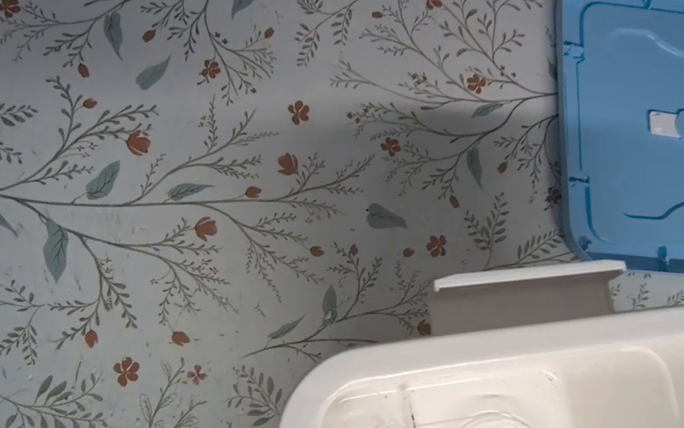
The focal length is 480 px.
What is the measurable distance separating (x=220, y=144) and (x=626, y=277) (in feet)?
1.101

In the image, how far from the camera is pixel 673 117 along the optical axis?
41.0 cm

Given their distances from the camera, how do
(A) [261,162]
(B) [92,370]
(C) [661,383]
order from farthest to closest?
1. (A) [261,162]
2. (B) [92,370]
3. (C) [661,383]

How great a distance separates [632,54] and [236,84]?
0.335 metres

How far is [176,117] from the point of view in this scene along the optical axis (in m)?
0.377

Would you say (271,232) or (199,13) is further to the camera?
(199,13)

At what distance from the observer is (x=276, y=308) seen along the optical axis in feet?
1.139

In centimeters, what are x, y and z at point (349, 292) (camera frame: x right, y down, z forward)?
(0.6, 5.6, 35.5)

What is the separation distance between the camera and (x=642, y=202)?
0.390 m

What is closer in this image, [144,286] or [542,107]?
[144,286]

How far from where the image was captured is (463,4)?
1.395 feet

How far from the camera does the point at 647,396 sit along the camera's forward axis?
271 millimetres

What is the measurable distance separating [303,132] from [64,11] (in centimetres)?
18.8

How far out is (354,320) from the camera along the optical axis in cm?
35.0

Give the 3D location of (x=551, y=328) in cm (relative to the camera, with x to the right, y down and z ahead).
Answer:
(8.5, 4.4, 18.7)

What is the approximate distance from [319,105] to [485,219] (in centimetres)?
15.4

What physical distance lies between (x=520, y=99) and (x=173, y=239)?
0.293 metres

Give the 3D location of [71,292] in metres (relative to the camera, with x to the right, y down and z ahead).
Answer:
(-0.182, 0.052, 0.338)

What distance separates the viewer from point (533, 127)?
40.3 centimetres

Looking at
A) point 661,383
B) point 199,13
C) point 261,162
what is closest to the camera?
point 661,383

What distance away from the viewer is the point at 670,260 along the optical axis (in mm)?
382

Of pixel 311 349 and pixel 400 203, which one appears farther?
pixel 400 203

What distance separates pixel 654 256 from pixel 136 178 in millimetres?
408
